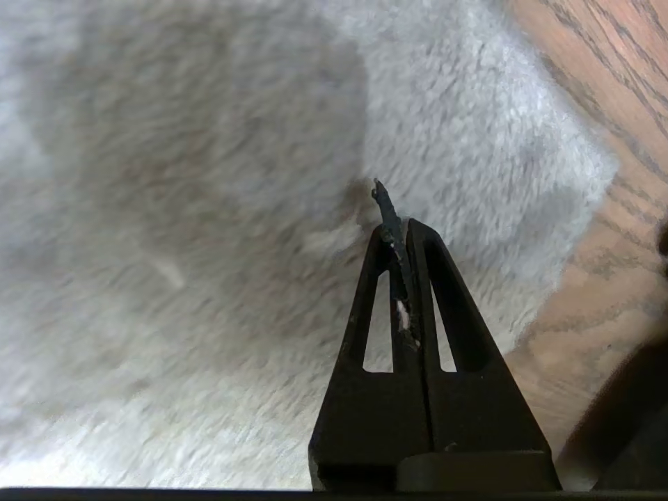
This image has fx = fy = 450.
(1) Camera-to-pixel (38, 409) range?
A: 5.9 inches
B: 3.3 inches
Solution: A
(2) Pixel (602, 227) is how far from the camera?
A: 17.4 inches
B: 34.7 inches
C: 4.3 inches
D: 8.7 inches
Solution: D
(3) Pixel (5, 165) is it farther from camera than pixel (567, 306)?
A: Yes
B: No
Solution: B
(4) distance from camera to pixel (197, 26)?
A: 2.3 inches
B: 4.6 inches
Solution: B
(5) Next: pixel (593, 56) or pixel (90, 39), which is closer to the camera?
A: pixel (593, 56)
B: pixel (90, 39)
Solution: B
